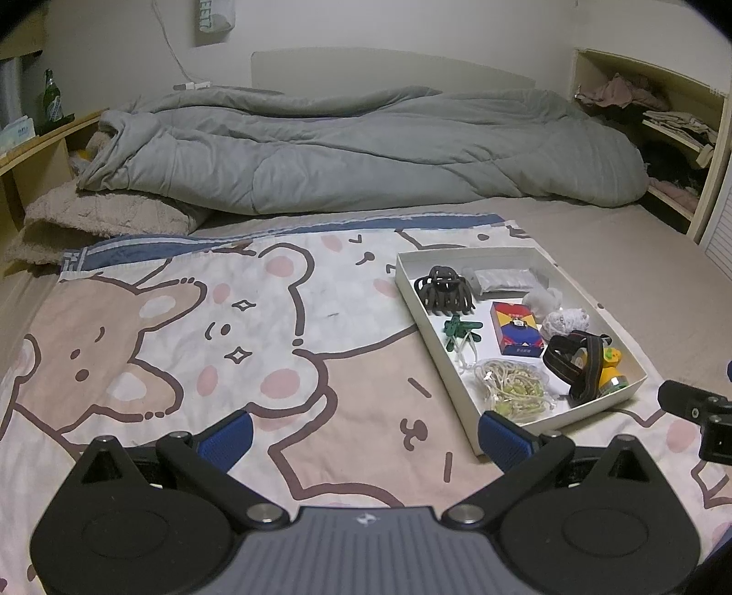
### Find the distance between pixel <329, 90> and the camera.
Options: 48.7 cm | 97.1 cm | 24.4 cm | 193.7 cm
97.1 cm

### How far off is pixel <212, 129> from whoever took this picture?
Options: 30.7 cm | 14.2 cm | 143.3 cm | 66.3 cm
66.3 cm

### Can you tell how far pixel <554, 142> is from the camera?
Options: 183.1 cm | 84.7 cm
84.7 cm

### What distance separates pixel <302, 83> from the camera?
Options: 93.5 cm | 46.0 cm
93.5 cm

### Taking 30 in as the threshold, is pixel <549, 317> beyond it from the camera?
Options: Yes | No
No

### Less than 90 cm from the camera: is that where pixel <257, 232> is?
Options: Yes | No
Yes

